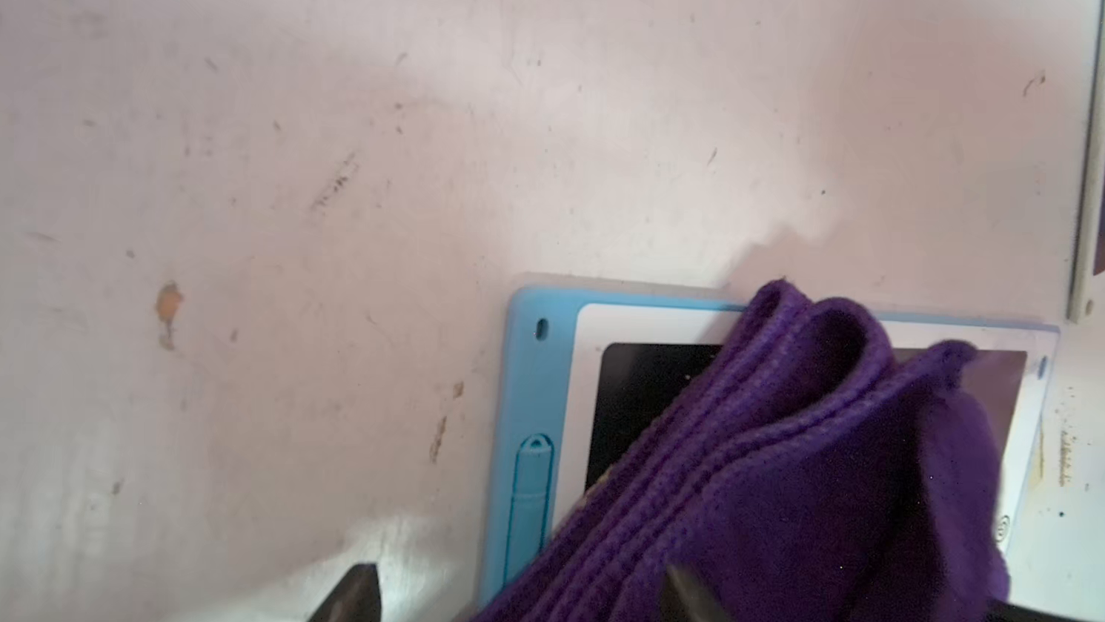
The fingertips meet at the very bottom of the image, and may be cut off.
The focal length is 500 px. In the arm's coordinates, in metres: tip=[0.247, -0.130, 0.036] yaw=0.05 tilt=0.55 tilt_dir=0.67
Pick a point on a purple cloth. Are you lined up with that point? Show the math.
Purple cloth: pixel (811, 477)
Where the gripper would land: (466, 530)
Offset right in the picture ~ 0.085 m
Offset up in the picture ~ 0.005 m
Picture right, in the arm's axes = (cos(yaw), sin(yaw)) = (cos(0.05), sin(0.05)) = (0.999, 0.050)
Picture up, in the arm's axes = (-sin(yaw), cos(yaw)) = (-0.050, 0.999)
Move = offset right * picture right + offset up * picture up = 0.085 * (0.999, 0.050) + 0.005 * (-0.050, 0.999) = (0.085, 0.009) m
Goal = tip + move = (0.247, -0.130) + (0.085, 0.009) = (0.332, -0.121) m
Distance to move = sqrt(0.085**2 + 0.009**2) = 0.085 m
Lined up (within 0.02 m)? 0.085 >= 0.02, so no
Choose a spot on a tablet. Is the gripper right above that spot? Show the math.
Tablet: pixel (603, 356)
Where the gripper would land: (466, 530)
Offset right in the picture ~ 0.036 m
Offset up in the picture ~ 0.035 m
Picture right, in the arm's axes = (cos(yaw), sin(yaw)) = (cos(0.05), sin(0.05)) = (0.999, 0.050)
Picture up, in the arm's axes = (-sin(yaw), cos(yaw)) = (-0.050, 0.999)
Move = offset right * picture right + offset up * picture up = 0.036 * (0.999, 0.050) + 0.035 * (-0.050, 0.999) = (0.034, 0.037) m
Goal = tip + move = (0.247, -0.130) + (0.034, 0.037) = (0.281, -0.093) m
Distance to move = sqrt(0.034**2 + 0.037**2) = 0.050 m
Lined up (within 0.02 m)? 0.050 >= 0.02, so no
